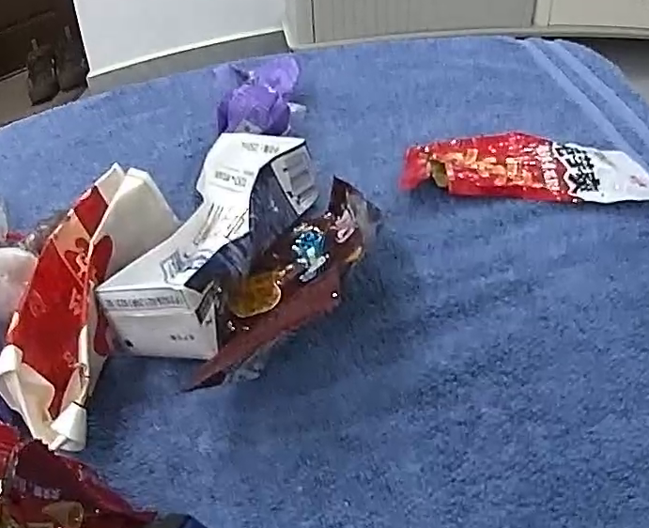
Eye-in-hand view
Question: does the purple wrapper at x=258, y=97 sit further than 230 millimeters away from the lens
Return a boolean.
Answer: true

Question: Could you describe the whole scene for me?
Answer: Several crumpled wrappers and a torn white carton lie on a blue, towel-like cloth. Most are bunched toward the left, including a purple wrapper at the back, while a red and white packet lies apart on the right. Behind the cloth there is a pale wall, a light-coloured cabinet and some dark shoes on the floor.

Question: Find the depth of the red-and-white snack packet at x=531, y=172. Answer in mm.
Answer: approximately 306 millimeters

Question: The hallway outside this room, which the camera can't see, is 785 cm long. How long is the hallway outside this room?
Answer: 785 cm

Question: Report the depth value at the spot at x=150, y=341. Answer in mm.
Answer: approximately 234 millimeters

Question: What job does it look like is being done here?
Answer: Possibly picking up discarded packaging

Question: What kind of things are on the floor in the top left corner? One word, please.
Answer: Shoes

